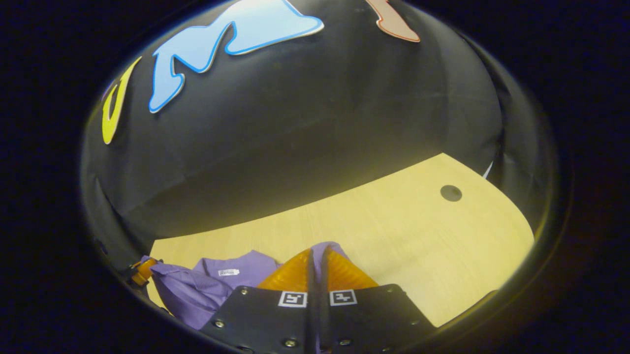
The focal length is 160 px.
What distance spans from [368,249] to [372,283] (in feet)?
0.50

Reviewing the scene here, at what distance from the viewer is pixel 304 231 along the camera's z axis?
280 millimetres

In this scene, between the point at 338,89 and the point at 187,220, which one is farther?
the point at 187,220

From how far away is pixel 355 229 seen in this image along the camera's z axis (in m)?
0.25

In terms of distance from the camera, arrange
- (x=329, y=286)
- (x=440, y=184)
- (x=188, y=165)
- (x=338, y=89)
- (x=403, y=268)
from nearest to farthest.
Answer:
1. (x=329, y=286)
2. (x=403, y=268)
3. (x=338, y=89)
4. (x=188, y=165)
5. (x=440, y=184)

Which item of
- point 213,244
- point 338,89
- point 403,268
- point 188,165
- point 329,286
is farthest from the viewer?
point 213,244

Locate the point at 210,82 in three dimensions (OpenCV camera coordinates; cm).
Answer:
(-16.1, -17.1, 15.4)

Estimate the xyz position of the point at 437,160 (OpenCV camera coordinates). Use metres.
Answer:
(0.328, -0.066, 0.332)

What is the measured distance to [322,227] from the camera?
27.9 centimetres

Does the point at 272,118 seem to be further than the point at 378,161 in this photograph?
No

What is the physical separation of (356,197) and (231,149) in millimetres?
259

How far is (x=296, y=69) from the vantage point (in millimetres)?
170

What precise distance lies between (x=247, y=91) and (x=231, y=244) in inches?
13.34

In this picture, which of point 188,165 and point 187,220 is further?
point 187,220

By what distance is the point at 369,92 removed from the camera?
211mm

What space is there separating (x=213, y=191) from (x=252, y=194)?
0.280ft

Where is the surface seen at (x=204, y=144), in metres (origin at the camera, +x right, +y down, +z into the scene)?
(-0.190, -0.072, 0.216)

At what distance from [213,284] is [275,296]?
26.7 cm

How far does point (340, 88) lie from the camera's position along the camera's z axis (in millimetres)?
201

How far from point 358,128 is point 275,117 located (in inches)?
5.43

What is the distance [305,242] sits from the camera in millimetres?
259

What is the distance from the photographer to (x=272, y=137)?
234mm

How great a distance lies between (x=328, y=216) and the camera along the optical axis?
29.8cm
